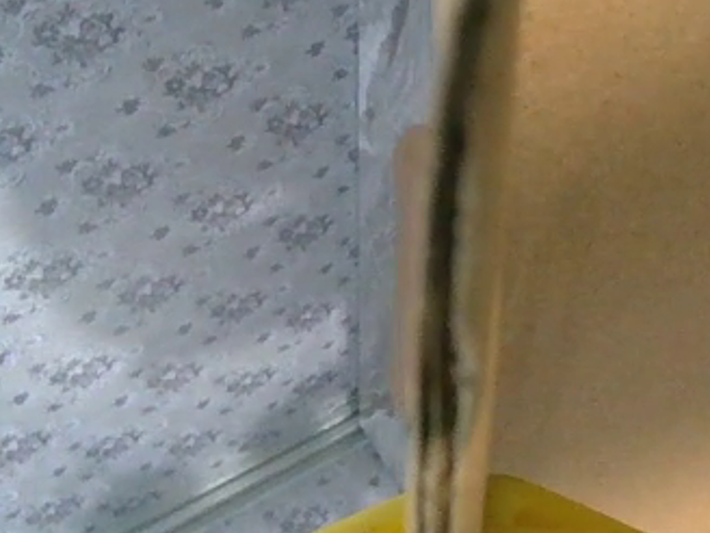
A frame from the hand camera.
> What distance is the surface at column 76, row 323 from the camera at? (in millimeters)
651mm
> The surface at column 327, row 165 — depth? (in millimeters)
666mm
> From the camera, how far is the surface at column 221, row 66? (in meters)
0.551m
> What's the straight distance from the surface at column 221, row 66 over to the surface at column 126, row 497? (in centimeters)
47.5cm
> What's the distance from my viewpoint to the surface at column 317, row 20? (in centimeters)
56.2cm
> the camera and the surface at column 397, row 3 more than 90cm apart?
No
